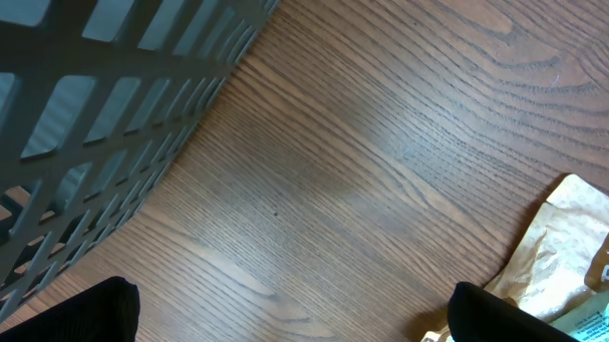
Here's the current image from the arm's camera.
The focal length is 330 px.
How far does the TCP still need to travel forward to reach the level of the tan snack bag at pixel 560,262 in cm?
11.4 cm
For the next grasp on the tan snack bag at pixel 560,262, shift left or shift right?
right
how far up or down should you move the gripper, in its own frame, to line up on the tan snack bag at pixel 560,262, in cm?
8.3 cm down
